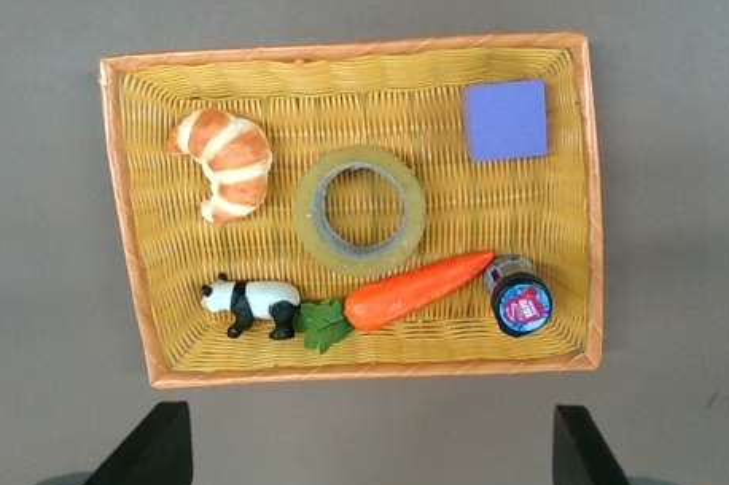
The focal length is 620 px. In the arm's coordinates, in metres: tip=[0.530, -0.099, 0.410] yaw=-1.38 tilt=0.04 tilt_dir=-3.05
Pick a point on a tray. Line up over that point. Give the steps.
Tray: pixel (376, 368)
Going straight down, the gripper lands at: (401, 227)
Offset right in the image ~ -0.023 m
Offset up in the image ~ -0.118 m
Image right, in the arm's axes = (cos(yaw), sin(yaw)) = (cos(-1.38), sin(-1.38)) = (0.190, -0.982)
Image up, in the arm's axes = (-sin(yaw), cos(yaw)) = (0.982, 0.190)
Move = offset right * image right + offset up * image up = -0.023 * (0.190, -0.982) + (-0.118) * (0.982, 0.190) = (-0.120, 0.000) m
Target = tip + move = (0.530, -0.099) + (-0.120, 0.000) = (0.410, -0.099) m
Length of the move = sqrt((-0.120)**2 + 0.000**2) = 0.120 m
Lined up before the move (within 0.02 m)? 0.120 >= 0.02, so no
